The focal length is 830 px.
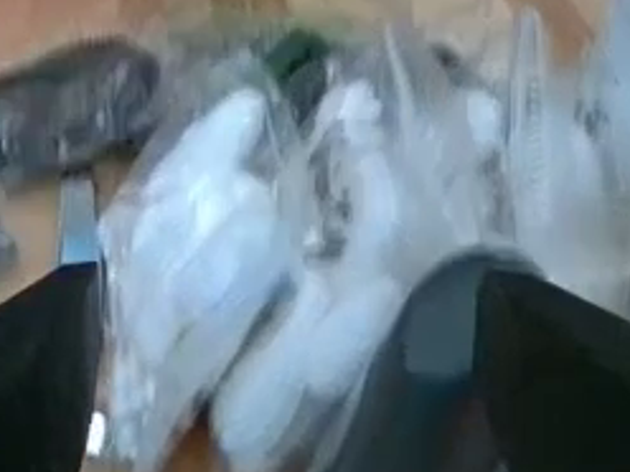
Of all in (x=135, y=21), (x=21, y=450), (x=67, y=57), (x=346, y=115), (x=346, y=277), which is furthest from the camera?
(x=135, y=21)

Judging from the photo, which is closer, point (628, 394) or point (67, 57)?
point (628, 394)

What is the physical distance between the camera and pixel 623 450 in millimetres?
80

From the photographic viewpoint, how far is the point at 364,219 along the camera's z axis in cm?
19.4

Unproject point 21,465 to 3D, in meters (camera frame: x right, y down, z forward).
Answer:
(-0.027, 0.021, 0.075)

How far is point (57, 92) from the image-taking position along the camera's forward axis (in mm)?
317

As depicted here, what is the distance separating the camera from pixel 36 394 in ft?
0.255

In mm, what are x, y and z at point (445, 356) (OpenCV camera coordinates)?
(18, 17, 123)

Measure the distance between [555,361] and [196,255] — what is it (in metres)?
0.128

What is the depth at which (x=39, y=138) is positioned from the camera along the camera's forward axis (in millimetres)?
302

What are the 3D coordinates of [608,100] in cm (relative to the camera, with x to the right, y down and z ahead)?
(7.0, -3.3, 20.5)

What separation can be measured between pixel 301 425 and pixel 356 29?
21.6 centimetres

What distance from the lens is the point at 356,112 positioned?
0.214 metres

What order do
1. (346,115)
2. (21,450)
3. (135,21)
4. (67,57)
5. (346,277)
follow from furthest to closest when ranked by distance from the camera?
(135,21)
(67,57)
(346,115)
(346,277)
(21,450)

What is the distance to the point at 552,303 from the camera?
9.6 centimetres

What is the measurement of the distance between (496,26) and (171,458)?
234 millimetres

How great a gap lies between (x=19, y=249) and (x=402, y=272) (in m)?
0.146

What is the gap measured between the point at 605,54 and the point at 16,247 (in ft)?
0.622

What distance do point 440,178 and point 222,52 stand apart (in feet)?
0.551

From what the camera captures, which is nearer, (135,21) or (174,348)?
(174,348)

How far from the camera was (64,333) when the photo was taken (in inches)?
3.38

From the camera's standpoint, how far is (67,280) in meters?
0.095

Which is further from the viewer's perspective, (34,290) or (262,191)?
(262,191)
